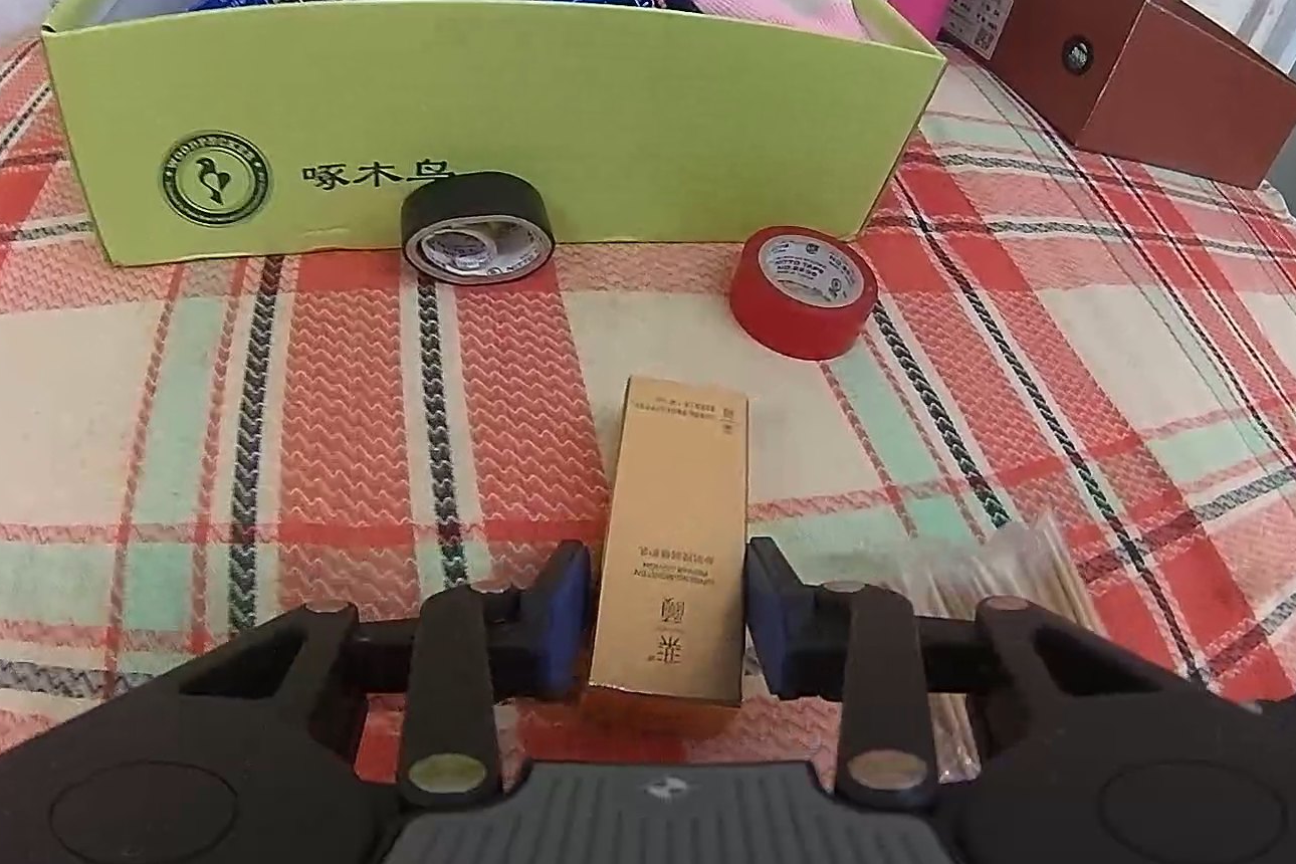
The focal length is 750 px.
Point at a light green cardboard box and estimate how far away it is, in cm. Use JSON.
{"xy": [243, 131], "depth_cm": 17.7}
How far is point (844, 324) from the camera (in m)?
0.230
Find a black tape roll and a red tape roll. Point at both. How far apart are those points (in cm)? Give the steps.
Black tape roll: pixel (477, 226), depth ≈ 21.2 cm
Red tape roll: pixel (802, 289), depth ≈ 23.2 cm
Offset across the image ≈ 9.9 cm
Depth offset = 23.2 - 21.2 = 2.0 cm
Straight-line distance = √(offset across the image² + depth offset²) = √(9.9² + 2.0²) = 10.1 cm
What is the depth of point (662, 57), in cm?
19.8
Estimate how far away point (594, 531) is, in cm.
17.7
